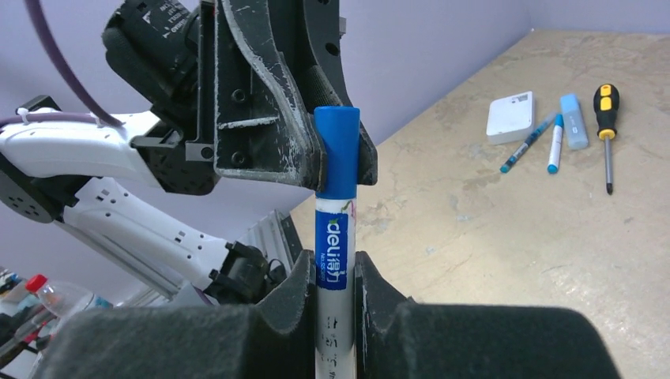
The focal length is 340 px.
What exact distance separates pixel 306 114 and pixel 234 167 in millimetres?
63

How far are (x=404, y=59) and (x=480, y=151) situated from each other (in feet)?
0.922

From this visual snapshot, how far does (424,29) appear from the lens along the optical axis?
717 mm

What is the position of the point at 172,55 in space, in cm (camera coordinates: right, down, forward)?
(-10.9, -9.0, 22.0)

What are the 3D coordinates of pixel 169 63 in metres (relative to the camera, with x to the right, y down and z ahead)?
(-0.112, -0.085, 0.221)

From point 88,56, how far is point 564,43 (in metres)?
0.870

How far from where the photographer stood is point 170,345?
0.103ft

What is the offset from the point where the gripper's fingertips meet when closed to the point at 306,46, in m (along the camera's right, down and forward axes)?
(-0.014, -0.095, 0.011)

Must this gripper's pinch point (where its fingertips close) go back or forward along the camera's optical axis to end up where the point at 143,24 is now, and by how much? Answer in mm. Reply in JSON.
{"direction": "forward", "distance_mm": 64}

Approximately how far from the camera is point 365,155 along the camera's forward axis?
4.66 inches

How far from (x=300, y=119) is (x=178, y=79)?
0.154 meters

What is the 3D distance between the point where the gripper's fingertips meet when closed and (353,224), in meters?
0.037

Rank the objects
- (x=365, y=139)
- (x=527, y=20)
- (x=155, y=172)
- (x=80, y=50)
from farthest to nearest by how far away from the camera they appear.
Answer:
(x=527, y=20)
(x=80, y=50)
(x=155, y=172)
(x=365, y=139)

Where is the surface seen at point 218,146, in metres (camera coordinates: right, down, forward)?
(-0.058, -0.023, 0.161)

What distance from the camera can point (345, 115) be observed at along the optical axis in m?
0.111

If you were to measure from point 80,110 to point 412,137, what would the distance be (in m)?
0.619

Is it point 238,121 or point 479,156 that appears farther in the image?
point 479,156

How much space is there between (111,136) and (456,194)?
1.516 ft

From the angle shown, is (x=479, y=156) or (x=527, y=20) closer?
(x=479, y=156)

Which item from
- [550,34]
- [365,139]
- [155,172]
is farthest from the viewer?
[550,34]

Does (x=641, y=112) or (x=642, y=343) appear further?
(x=641, y=112)

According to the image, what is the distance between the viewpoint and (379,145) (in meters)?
0.776

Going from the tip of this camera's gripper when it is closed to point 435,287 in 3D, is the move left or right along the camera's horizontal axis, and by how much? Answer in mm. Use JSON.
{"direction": "right", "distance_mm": 127}

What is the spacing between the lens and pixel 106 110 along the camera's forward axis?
1.965ft

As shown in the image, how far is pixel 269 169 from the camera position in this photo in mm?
142

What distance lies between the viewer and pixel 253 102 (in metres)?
0.163

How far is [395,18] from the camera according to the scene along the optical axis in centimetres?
69.0
